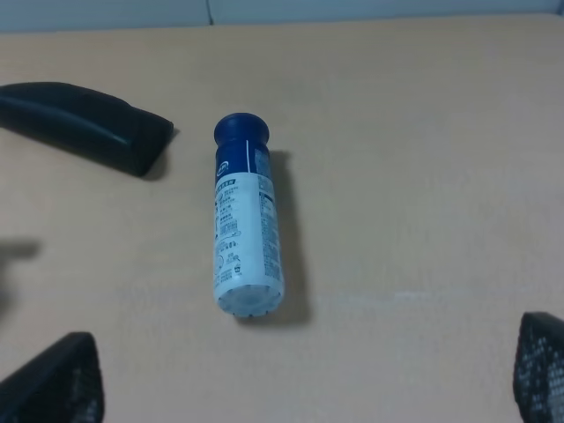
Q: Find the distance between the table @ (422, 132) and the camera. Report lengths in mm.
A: In camera coordinates, the table @ (422, 132) has a depth of 546 mm.
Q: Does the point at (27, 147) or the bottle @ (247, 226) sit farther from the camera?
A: Ranking the point at (27, 147) and the bottle @ (247, 226) by depth, the farther comes out as the point at (27, 147).
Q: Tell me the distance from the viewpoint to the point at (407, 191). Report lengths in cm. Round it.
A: The distance between the lens and the point at (407, 191) is 49 cm.
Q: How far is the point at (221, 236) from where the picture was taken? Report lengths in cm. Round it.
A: Along the camera's viewing axis, the point at (221, 236) is 39 cm out.
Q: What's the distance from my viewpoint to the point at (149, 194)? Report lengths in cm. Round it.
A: The point at (149, 194) sits 50 cm from the camera.
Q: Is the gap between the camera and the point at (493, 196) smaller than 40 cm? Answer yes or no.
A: No
